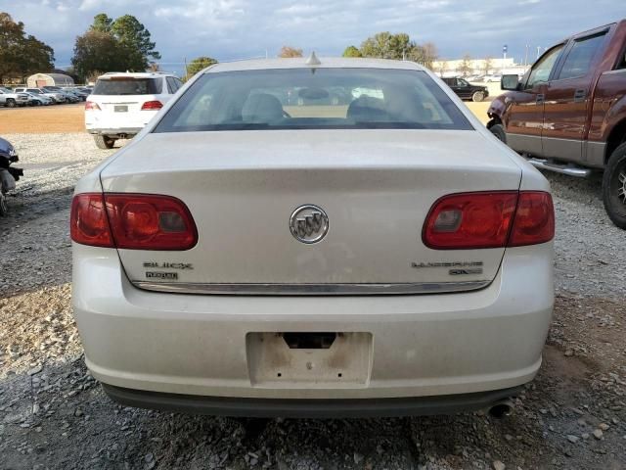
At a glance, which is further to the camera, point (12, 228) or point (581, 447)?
point (12, 228)

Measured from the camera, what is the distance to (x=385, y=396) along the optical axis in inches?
73.6

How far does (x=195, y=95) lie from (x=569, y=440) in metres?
2.43

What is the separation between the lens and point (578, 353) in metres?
3.08

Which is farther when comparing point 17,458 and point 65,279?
point 65,279

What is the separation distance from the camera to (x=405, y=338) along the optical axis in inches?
70.8

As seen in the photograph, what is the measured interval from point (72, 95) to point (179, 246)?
66783 mm

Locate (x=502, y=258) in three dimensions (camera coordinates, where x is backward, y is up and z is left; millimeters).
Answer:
(-1881, -83, -653)

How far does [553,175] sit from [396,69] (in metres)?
6.24

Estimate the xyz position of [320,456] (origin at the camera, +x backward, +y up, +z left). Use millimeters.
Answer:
(-2289, -930, -31)

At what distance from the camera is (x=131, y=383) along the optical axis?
76.0 inches

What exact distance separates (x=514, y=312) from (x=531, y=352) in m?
0.19

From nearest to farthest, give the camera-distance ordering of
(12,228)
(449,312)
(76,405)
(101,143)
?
(449,312), (76,405), (12,228), (101,143)

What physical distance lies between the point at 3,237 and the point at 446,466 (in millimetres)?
5078

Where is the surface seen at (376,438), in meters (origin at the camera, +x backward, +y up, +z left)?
(-2.41, -0.90, -0.28)

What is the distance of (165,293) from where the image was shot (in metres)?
1.89

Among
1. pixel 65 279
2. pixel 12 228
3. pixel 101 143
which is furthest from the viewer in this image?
pixel 101 143

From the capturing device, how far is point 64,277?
4348mm

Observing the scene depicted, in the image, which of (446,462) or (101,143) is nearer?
(446,462)

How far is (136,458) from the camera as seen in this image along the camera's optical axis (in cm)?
228

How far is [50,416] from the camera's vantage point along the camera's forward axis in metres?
2.57

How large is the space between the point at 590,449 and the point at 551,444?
0.15 metres

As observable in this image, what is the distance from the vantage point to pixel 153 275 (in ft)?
6.17
